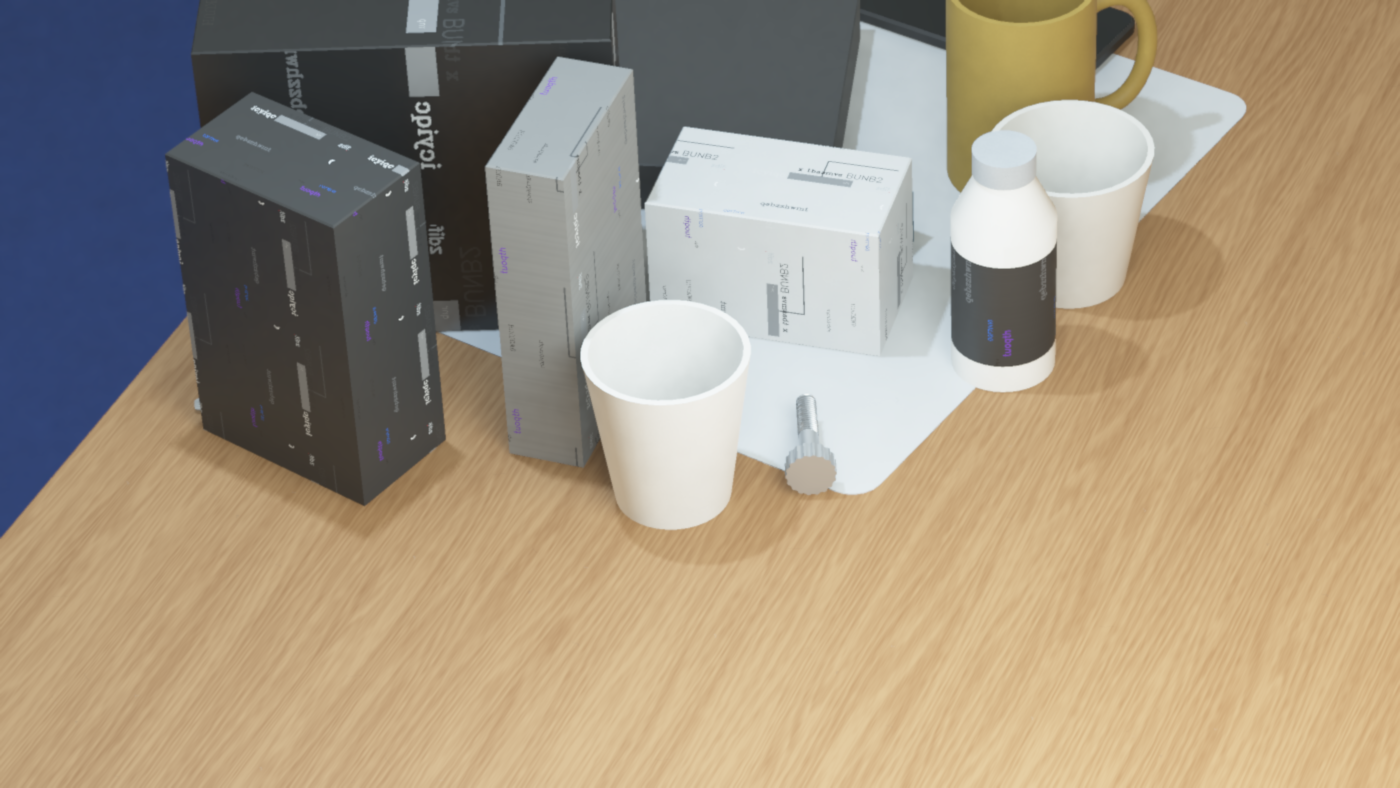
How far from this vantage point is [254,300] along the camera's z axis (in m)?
2.026

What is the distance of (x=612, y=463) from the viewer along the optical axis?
2028mm

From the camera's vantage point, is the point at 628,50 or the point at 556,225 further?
the point at 628,50

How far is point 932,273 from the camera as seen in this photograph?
2184mm

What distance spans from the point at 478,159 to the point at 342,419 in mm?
151

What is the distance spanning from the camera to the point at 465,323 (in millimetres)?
2158

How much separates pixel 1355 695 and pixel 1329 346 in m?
0.248

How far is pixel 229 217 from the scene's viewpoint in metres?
2.004

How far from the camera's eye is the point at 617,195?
2.049m

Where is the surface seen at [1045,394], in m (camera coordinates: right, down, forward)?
(0.165, 0.000, 2.107)

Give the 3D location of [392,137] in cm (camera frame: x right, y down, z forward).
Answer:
(-14.5, -12.1, 208.9)

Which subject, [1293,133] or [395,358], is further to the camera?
[1293,133]

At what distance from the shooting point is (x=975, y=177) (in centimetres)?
205.3

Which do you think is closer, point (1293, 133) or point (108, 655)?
point (108, 655)

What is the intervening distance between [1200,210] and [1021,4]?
13.8 cm

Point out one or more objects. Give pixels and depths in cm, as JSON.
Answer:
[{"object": "cup", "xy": [668, 408], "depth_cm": 198.1}]

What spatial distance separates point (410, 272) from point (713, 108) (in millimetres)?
285

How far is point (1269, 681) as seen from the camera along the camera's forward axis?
194.3cm
